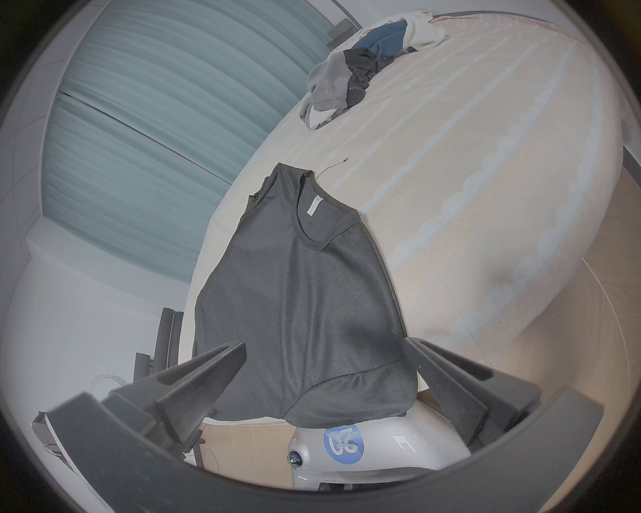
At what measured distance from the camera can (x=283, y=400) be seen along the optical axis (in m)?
0.17

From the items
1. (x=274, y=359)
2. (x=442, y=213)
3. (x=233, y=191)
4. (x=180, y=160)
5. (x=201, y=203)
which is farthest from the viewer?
(x=201, y=203)

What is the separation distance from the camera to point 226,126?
111.2 cm

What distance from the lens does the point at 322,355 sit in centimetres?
15.5

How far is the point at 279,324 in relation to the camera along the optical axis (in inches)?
8.52

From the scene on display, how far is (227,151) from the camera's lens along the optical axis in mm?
1264

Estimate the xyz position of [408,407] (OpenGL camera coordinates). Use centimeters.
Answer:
(6.4, -10.9, -9.2)

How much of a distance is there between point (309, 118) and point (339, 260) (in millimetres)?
450

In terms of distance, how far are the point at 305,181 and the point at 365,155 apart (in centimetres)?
11.7

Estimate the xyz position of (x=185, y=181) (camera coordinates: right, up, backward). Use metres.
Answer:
(-1.280, 0.709, -1.305)

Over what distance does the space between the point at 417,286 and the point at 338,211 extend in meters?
0.13

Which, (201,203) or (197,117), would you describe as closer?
(197,117)

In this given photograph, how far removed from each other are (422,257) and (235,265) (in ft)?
1.28

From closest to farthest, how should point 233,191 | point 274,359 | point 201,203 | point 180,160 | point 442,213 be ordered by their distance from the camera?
point 442,213 < point 274,359 < point 233,191 < point 180,160 < point 201,203

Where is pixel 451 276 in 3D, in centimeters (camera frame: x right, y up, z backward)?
(9.7, -1.5, -10.9)

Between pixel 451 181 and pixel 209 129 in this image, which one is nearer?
pixel 451 181

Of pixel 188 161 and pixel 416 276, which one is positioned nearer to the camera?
pixel 416 276

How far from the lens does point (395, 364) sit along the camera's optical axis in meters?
0.11

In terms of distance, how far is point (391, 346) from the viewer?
0.389ft

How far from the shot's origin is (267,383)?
7.62 inches

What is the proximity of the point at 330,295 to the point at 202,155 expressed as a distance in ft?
5.64

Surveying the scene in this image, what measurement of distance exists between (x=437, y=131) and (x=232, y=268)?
47.1 cm

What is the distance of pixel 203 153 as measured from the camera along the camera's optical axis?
1187mm
